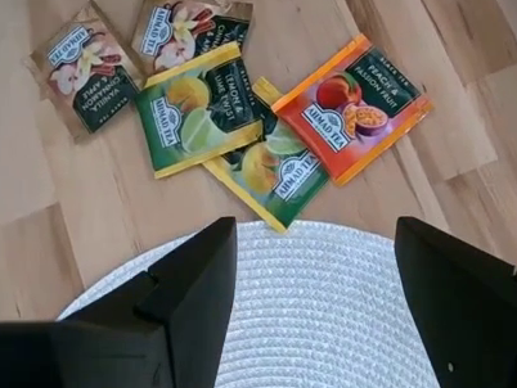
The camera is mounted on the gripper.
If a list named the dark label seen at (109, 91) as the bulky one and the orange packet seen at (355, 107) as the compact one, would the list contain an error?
Yes
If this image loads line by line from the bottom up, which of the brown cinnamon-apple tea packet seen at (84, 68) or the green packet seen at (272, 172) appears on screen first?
The green packet
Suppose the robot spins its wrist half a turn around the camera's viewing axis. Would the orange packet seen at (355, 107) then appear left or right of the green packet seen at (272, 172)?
Left
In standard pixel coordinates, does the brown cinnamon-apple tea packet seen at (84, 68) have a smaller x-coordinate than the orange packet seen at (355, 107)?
Yes
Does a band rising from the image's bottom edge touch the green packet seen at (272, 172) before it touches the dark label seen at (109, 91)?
Yes
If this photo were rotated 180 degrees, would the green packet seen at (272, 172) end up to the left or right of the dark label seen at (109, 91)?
Left
